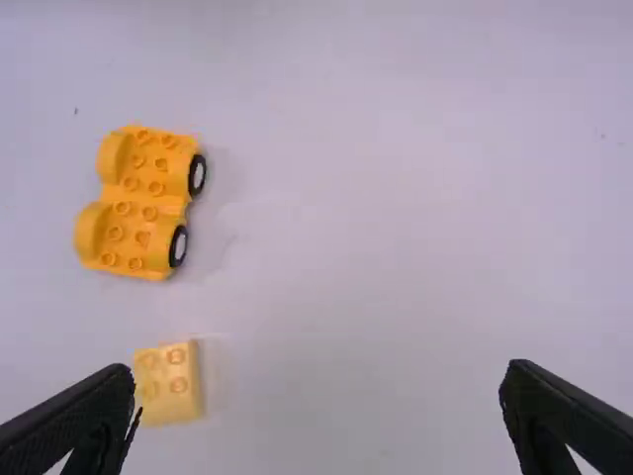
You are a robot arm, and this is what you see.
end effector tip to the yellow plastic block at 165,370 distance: 159 millimetres
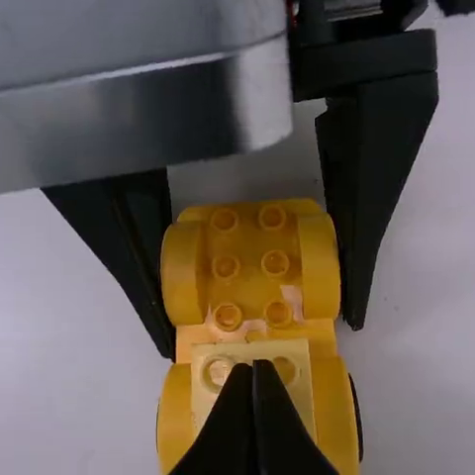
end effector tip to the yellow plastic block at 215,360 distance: 13 millimetres
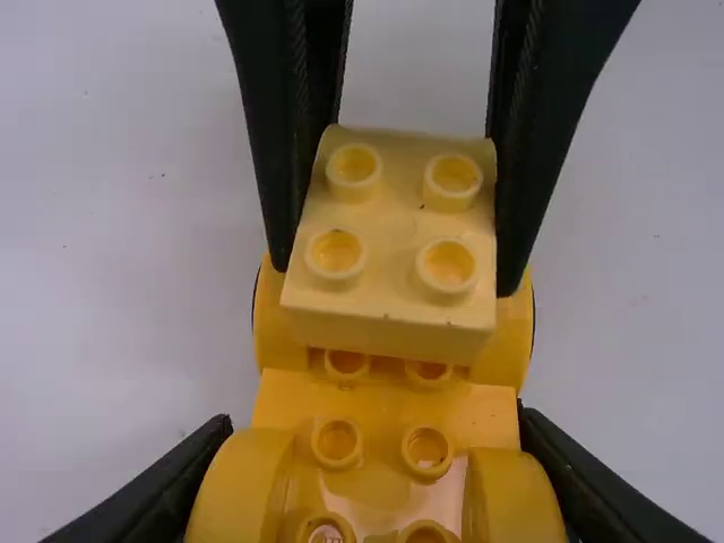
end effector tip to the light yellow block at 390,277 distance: 41 millimetres
